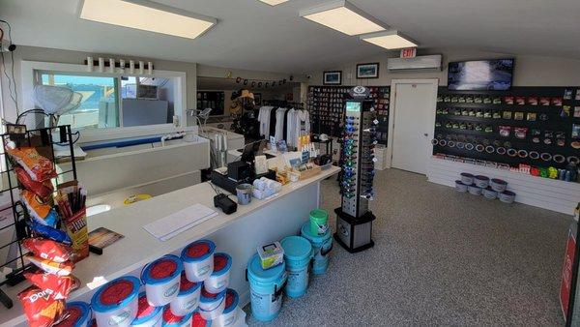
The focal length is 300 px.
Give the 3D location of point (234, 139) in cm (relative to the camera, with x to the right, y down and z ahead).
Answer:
(-92, -39, 490)

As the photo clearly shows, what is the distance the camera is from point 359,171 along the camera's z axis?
3.11 m

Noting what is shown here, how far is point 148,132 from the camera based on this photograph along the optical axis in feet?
14.2

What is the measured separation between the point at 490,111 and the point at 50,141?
5864 millimetres

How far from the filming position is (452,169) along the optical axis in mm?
5395

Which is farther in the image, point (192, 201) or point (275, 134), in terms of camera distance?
point (275, 134)

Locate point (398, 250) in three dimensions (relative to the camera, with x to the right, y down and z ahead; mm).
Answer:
(1190, 946, 3240)

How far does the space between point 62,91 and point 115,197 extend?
1.24 metres

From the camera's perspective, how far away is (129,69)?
3795 mm

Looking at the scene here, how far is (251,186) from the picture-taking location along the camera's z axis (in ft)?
7.16

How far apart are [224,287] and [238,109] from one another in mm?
5254

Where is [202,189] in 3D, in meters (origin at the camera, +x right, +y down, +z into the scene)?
(-0.69, 0.20, 2.34)

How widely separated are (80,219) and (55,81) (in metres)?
3.05

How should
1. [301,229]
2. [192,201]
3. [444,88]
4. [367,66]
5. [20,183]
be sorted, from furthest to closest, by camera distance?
[367,66], [444,88], [301,229], [192,201], [20,183]

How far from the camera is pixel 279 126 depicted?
577 cm

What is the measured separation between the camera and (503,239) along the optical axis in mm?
3520

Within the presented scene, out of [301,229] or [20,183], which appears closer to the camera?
[20,183]

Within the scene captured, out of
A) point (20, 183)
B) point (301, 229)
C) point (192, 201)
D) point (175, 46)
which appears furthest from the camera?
point (175, 46)

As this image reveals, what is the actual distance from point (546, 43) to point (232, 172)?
391 cm

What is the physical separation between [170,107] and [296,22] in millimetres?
2624

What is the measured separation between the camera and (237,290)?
7.71 ft

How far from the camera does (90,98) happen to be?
4.21m

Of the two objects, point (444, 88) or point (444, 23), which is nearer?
point (444, 23)
